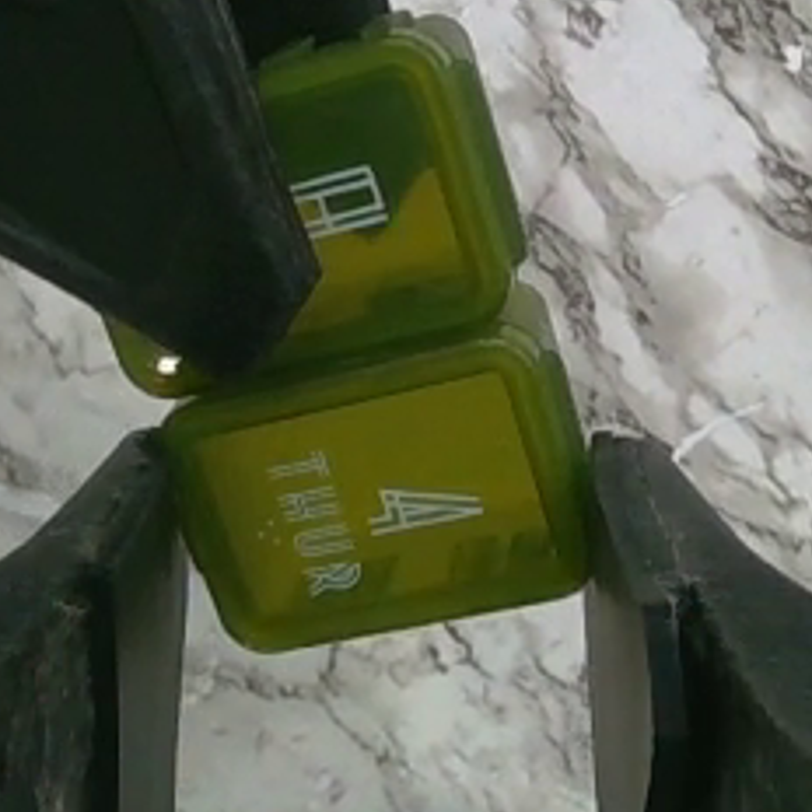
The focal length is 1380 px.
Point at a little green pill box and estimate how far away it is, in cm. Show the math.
Location: (379, 495)
Endpoints: (347, 365), (425, 620)
Apparent span = sqrt((425 - 347)**2 + (620 - 365)**2) = 267 px
Physical span ~ 2.7 cm
Depth = focal length * physical span / apparent span = 1380 * 2.7 / 267 = 14.0 cm
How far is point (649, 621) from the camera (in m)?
0.092
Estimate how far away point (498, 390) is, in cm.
13.2
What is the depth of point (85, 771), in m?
0.088
